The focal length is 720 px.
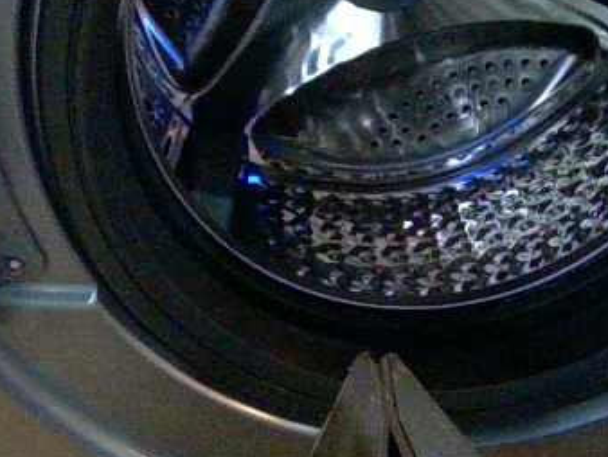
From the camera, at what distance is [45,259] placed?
32.5cm

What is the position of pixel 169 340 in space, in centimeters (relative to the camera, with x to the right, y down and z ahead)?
(-6.7, 5.6, 35.8)

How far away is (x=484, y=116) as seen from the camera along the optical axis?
76.7 centimetres

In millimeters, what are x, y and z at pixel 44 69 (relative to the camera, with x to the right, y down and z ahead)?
(-100, -61, 276)

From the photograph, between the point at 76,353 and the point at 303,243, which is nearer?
the point at 76,353

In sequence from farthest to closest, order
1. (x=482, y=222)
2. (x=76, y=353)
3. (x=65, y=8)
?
1. (x=482, y=222)
2. (x=76, y=353)
3. (x=65, y=8)

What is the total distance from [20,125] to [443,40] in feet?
1.848

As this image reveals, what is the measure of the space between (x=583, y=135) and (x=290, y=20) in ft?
1.037

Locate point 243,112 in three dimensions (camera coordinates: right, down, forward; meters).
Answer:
(-0.066, -0.127, 0.789)

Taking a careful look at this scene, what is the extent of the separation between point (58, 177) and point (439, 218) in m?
0.490

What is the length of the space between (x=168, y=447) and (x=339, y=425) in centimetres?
33.4

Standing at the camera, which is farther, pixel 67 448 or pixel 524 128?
pixel 524 128

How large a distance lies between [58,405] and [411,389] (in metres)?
0.316

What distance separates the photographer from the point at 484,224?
0.706m

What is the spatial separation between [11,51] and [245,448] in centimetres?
23.9

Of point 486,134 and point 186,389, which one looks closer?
point 186,389

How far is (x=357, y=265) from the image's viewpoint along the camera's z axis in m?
0.714

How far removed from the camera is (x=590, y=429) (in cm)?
38.7

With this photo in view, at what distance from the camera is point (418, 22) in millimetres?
748

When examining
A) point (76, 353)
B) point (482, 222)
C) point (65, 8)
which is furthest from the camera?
point (482, 222)

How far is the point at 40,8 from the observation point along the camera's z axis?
26.3cm

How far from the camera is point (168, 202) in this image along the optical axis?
0.388m

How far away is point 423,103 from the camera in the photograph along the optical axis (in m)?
0.781
